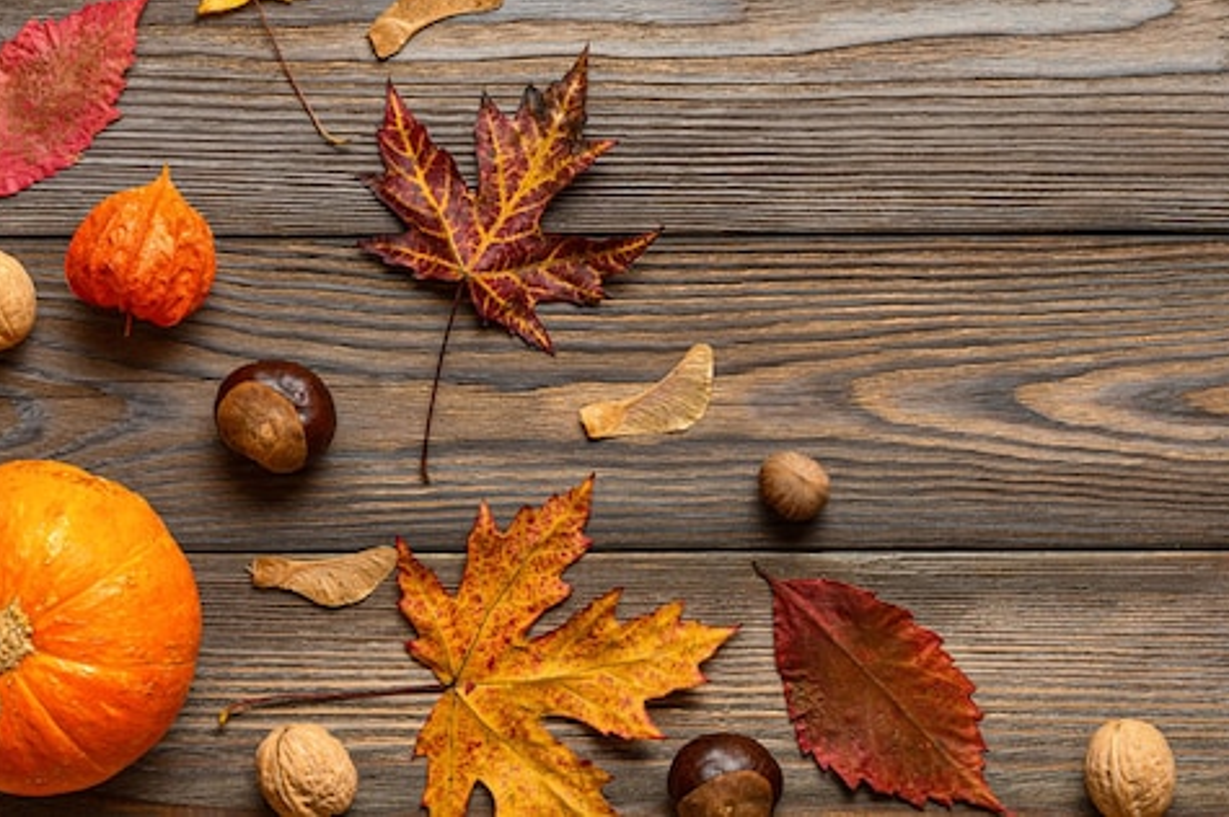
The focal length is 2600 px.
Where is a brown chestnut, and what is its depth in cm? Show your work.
Pixel: (275, 414)
Edges: (216, 394), (335, 430)
Size in the image = sqrt((335 - 216)**2 + (430 - 394)**2) = 124 px
Real size ~ 3.8 cm
Distance from the camera = focal length * real size / size in the image = 2600 * 3.8 / 124 = 79.7 cm
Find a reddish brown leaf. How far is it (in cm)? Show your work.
Pixel: (500, 208)
Edges: (384, 115), (601, 290)
Size in the image = sqrt((601 - 384)**2 + (290 - 115)**2) = 279 px
Real size ~ 8.7 cm
Distance from the camera = focal length * real size / size in the image = 2600 * 8.7 / 279 = 81.1 cm
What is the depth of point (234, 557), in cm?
80.5
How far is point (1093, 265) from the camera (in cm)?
82.4
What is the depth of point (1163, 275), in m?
0.824
